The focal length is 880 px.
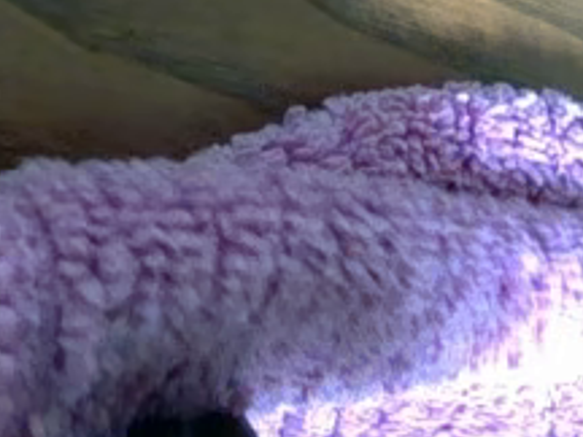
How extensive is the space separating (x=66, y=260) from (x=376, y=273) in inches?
1.47

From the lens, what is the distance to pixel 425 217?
109 mm

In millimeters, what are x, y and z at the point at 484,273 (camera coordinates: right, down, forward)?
(23, 6, 112)

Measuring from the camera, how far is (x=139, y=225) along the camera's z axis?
0.267ft

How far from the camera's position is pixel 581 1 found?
13.6 centimetres

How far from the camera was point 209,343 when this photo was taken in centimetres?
8.6

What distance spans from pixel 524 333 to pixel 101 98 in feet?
0.211

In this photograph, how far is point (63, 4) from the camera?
7.9cm

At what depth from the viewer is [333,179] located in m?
0.103

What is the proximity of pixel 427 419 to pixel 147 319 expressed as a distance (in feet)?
0.184

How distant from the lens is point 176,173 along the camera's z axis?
8.9 cm

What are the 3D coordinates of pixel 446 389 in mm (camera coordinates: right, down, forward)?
(20, 22, 121)

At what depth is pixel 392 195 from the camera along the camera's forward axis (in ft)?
0.351

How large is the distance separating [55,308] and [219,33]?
3.5 centimetres

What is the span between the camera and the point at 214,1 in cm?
9.0

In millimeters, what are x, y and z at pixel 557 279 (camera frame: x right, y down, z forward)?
(34, 8, 122)

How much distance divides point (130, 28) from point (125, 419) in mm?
37
